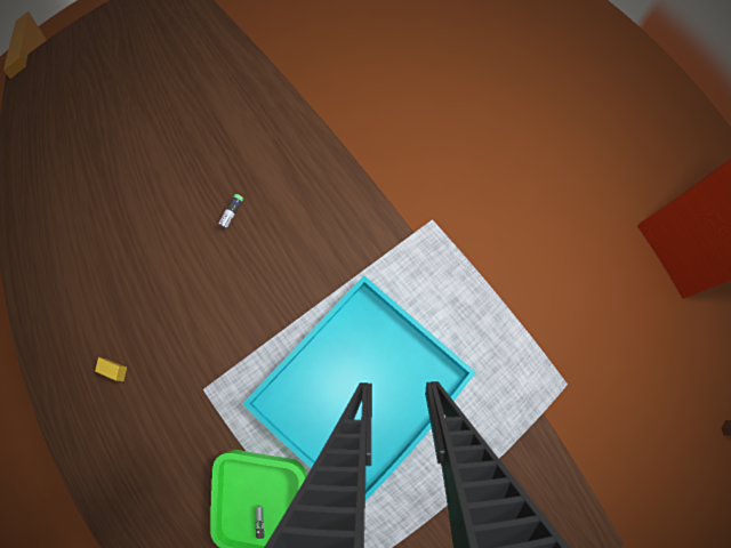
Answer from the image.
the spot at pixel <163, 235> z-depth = 0.464 metres
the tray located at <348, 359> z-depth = 0.428 metres
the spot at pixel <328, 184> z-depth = 0.504 metres
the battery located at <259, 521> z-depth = 0.349 metres
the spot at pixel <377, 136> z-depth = 1.650 metres
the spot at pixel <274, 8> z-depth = 1.975 metres
